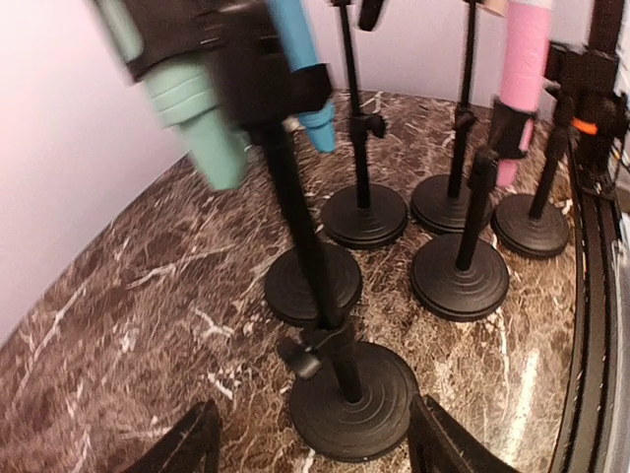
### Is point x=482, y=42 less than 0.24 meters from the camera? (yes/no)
No

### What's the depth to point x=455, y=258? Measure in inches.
It's about 13.4 inches away.

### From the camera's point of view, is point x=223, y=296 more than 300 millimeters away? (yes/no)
Yes

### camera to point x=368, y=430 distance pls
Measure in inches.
Looks like 9.5 inches.

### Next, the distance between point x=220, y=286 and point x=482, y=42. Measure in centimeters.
Approximately 70.0 centimeters.

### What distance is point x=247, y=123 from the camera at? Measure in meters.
Estimated at 0.093 meters.

